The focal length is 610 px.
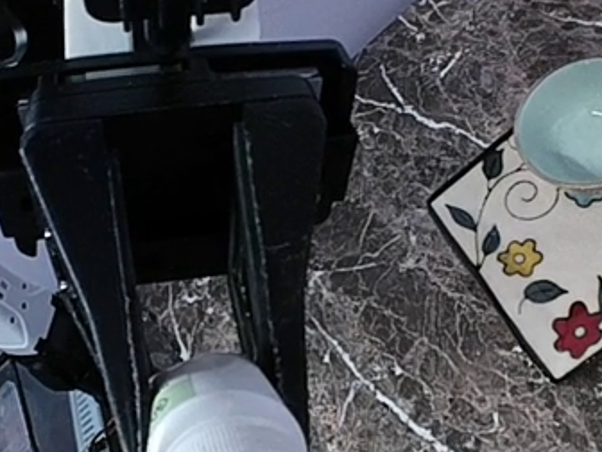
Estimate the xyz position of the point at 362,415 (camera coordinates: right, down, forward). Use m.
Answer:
(0.051, 0.151, 0.477)

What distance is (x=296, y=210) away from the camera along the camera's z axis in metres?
0.132

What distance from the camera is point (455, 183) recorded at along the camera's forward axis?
0.527 meters

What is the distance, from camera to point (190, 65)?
0.146 metres

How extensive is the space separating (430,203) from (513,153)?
85 millimetres

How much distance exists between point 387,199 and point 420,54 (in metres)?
0.193

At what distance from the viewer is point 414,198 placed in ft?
1.855

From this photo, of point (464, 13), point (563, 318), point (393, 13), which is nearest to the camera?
point (563, 318)

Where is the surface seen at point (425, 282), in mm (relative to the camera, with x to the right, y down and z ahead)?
(105, 48, 512)

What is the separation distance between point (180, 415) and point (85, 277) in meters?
0.039

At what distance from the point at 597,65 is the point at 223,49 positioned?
0.386 metres

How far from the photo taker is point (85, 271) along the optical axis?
11.9 cm

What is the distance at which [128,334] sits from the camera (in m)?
0.116

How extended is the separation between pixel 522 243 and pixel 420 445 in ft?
0.572

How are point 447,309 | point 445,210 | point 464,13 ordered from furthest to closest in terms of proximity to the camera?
1. point 464,13
2. point 445,210
3. point 447,309

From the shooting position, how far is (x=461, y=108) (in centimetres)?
58.8

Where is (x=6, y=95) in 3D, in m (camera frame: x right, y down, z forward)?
(-0.074, -0.033, 0.140)

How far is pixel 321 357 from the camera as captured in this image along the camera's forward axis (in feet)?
1.738

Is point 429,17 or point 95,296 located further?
point 429,17

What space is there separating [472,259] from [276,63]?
356 mm

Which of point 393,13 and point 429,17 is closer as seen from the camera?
point 429,17

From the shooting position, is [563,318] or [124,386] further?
[563,318]

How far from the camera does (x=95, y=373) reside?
59.5cm
